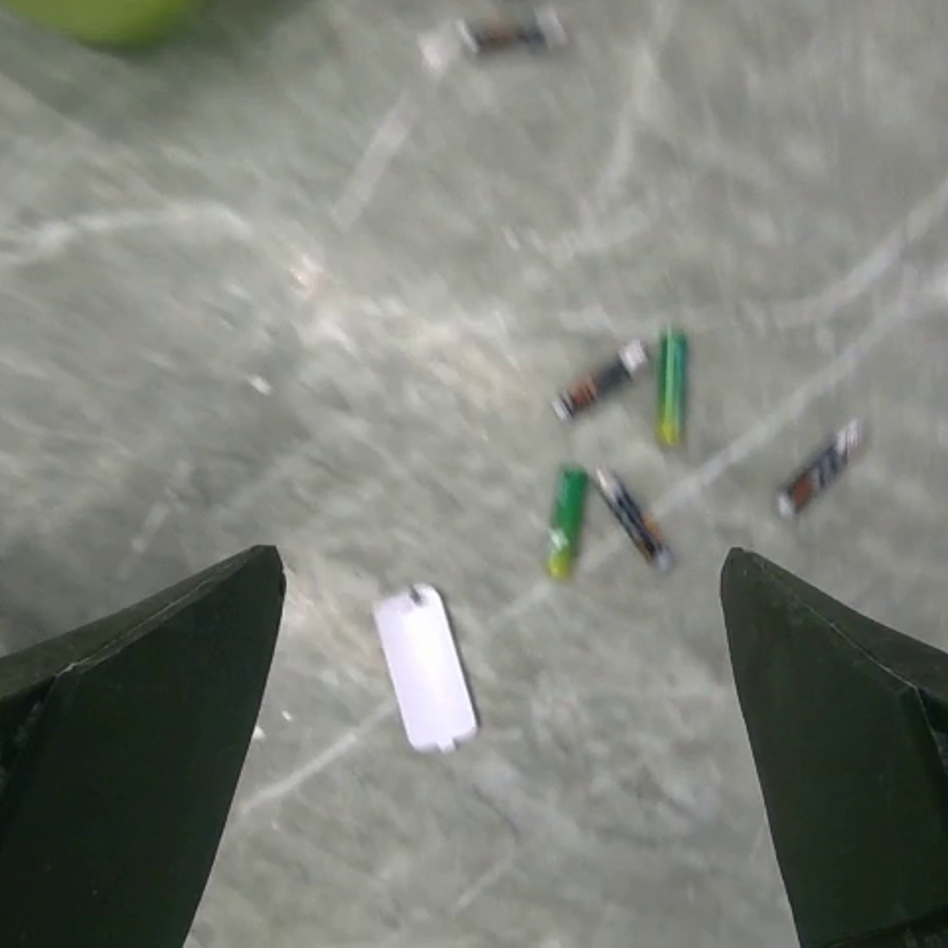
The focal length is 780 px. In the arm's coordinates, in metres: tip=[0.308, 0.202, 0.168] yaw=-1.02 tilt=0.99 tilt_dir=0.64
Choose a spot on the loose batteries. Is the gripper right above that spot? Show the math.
Loose batteries: pixel (565, 518)
Spot straight below the gripper: (569, 559)
Offset right in the image ≈ -0.001 m
Offset up in the image ≈ 0.015 m
Image right, in the arm's axes = (cos(yaw), sin(yaw)) = (cos(-1.02), sin(-1.02)) = (0.523, -0.852)
Image up, in the arm's axes = (-sin(yaw), cos(yaw)) = (0.852, 0.523)
Move = offset right × image right + offset up × image up = -0.001 × (0.523, -0.852) + 0.015 × (0.852, 0.523) = (0.012, 0.009) m
Target = tip + move = (0.308, 0.202) + (0.012, 0.009) = (0.320, 0.211) m
Distance to move = √(0.012² + 0.009²) = 0.015 m
Lined up (within 0.02 m)? 0.015 < 0.02, so yes
